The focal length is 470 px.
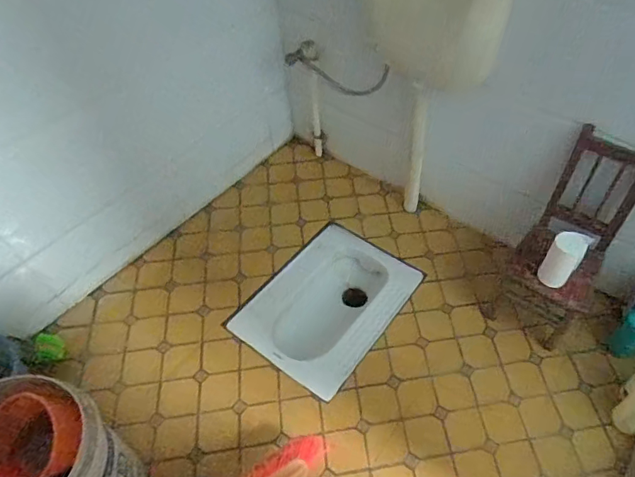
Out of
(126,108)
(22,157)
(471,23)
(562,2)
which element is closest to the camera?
(562,2)

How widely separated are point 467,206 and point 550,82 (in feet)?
1.80

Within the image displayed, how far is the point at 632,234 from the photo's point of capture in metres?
1.24

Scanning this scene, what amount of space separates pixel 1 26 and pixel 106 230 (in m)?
0.63

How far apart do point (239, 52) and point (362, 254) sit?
0.81m

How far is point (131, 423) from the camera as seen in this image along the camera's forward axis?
1.33m

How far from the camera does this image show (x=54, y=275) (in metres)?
1.57

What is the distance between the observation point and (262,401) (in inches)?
52.73

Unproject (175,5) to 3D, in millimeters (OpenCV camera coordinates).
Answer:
(-421, -706, 1513)

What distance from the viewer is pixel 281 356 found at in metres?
1.43

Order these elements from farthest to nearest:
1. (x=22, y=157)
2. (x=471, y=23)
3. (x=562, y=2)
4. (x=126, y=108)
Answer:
(x=126, y=108), (x=22, y=157), (x=471, y=23), (x=562, y=2)

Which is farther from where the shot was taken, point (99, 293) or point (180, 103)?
point (180, 103)

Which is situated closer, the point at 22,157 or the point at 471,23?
the point at 471,23

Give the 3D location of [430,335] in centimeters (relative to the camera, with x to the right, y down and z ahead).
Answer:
(35.7, 30.4, 143.7)

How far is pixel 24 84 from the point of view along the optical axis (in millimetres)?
1481

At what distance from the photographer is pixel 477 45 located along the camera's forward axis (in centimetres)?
120.9

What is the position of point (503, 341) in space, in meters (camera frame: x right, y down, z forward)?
(0.578, 0.321, 1.398)

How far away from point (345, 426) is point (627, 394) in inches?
31.20

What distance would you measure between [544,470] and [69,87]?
1.75 meters

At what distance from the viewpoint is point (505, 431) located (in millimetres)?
1227

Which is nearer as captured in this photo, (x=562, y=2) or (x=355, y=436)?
(x=562, y=2)

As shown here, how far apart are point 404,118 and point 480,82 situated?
0.964 ft

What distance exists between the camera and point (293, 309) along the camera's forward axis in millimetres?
1615
